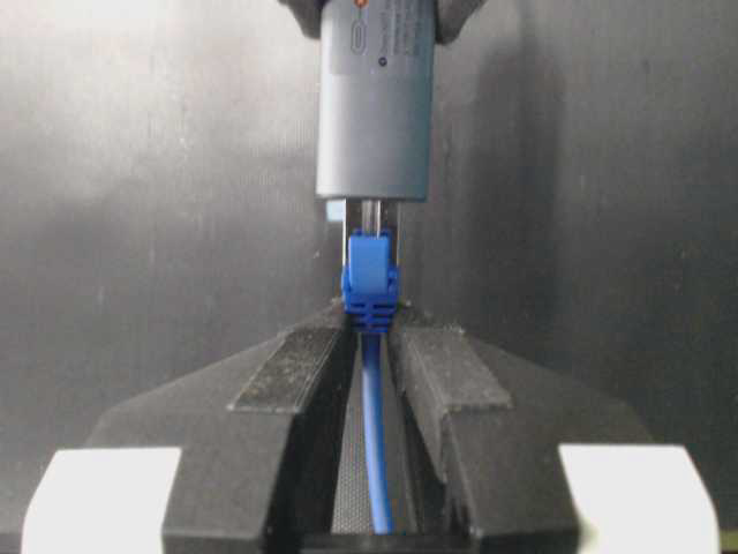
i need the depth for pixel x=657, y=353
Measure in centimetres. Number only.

23.7

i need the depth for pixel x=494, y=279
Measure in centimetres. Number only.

24.3

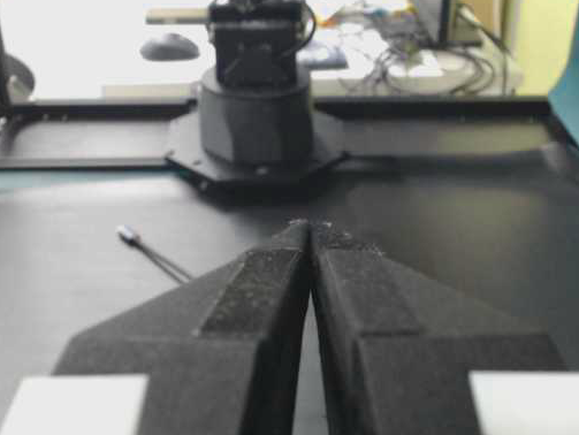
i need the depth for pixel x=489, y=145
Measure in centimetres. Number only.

88.2

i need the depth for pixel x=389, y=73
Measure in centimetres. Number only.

109.1

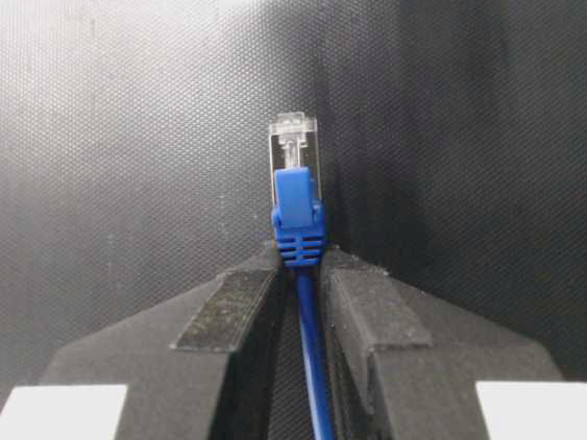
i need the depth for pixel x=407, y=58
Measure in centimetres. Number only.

18.0

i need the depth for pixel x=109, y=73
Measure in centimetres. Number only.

19.0

